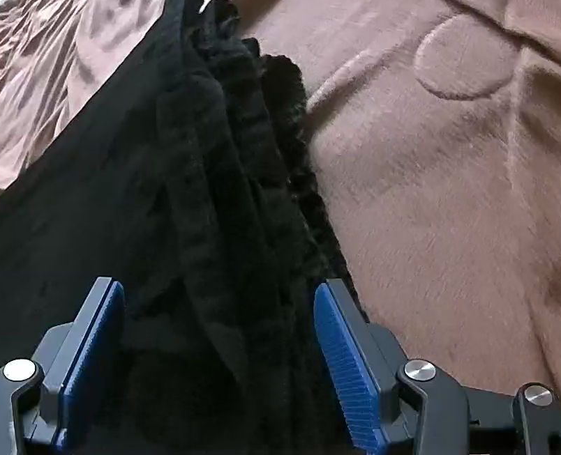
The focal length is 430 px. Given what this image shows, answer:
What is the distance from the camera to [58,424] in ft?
0.215

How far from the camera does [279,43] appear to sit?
233mm

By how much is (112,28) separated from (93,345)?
390mm

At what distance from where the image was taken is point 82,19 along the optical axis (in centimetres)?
43.6

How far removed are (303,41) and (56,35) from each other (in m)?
0.440

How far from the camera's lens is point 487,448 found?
7.4 centimetres

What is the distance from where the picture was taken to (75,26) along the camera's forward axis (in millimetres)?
457

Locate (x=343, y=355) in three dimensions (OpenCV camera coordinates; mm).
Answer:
(14, 28, 94)

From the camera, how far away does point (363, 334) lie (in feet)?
0.310

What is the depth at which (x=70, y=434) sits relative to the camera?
0.217 feet

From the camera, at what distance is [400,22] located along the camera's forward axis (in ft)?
0.612

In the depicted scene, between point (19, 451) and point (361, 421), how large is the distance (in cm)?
6.1

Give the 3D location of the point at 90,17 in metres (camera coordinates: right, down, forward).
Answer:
(-0.207, -0.232, 0.422)

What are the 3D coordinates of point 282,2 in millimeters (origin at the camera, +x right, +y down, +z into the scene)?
(4, -132, 240)

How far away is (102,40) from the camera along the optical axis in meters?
0.386

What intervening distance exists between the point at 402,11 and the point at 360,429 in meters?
0.181
